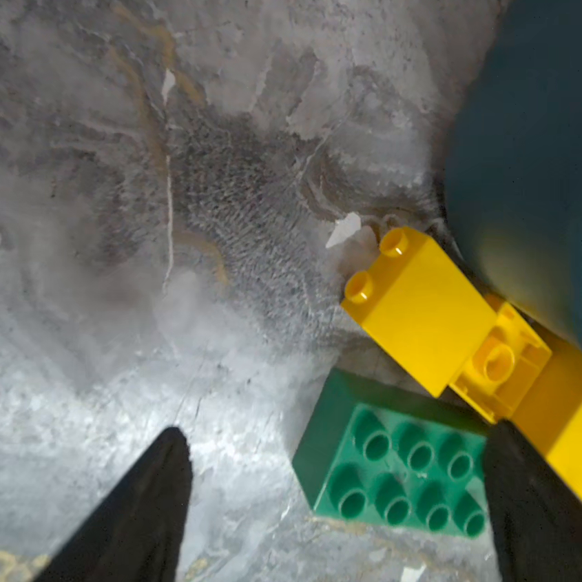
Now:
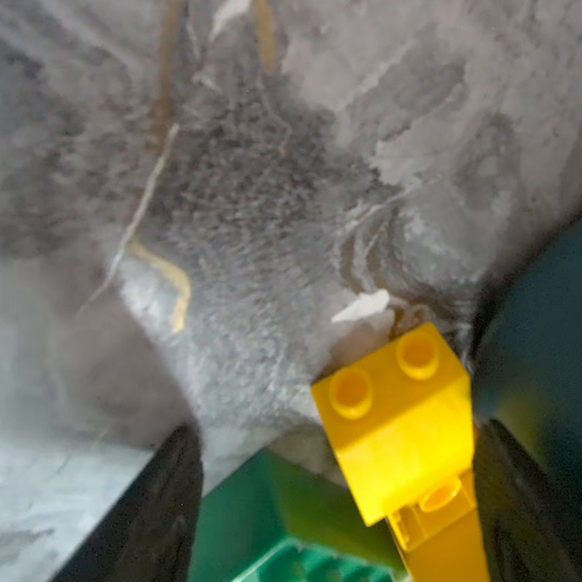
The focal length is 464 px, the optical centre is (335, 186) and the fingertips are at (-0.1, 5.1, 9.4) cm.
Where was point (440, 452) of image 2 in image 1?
[457, 314]
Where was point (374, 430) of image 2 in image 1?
[380, 299]
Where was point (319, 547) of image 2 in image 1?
[394, 413]
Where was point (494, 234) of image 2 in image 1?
[411, 142]
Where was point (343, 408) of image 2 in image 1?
[355, 297]
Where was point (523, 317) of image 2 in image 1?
[449, 181]
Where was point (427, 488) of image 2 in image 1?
[473, 354]
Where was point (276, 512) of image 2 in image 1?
[351, 400]
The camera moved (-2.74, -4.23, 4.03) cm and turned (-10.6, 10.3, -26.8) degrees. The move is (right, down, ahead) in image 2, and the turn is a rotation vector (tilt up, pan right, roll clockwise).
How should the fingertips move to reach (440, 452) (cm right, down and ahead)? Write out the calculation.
In image 1: (457, 314)
Lens distortion: small
With the camera's turn undone = (457, 314) rotated by (10.6, -10.3, 26.8) degrees = (324, 246)
Parallax in y = 246 - 452 = -206 px
Pixels from centre = 246 - 186 = 60 px
Depth = (focal length · move down - pixels from centre · move ahead) / parallax = (464 · (-4.23) - 60 · 4.03) / (-206) = (-1962.72 - 241.8) / (-206) = -2204.52 / (-206) = 10.7 cm
Right of the camera ≈ 2.4 cm
Down from the camera ≈ 5.7 cm
From the fingertips = (right, down, depth) - fingertips = (2.4, 5.7, 10.7) - (-0.1, 5.1, 9.4) = (2.5, 0.6, 1.3) cm
Between the fingers? maybe
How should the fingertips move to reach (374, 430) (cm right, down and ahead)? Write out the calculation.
In image 1: (380, 299)
Lens distortion: small
With the camera's turn undone = (380, 299) rotated by (10.6, -10.3, 26.8) degrees = (264, 203)
Parallax in y = 203 - 430 = -227 px
Pixels from centre = 203 - 186 = 17 px
Depth = (focal length · move down - pixels from centre · move ahead) / parallax = (464 · (-4.23) - 17 · 4.03) / (-227) = (-1962.72 - 68.51) / (-227) = -2031.23 / (-227) = 8.9 cm
Right of the camera ≈ 0.8 cm
Down from the camera ≈ 4.4 cm
From the fingertips = (right, down, depth) - fingertips = (0.8, 4.4, 8.9) - (-0.1, 5.1, 9.4) = (0.9, -0.7, -0.5) cm
Between the fingers? yes
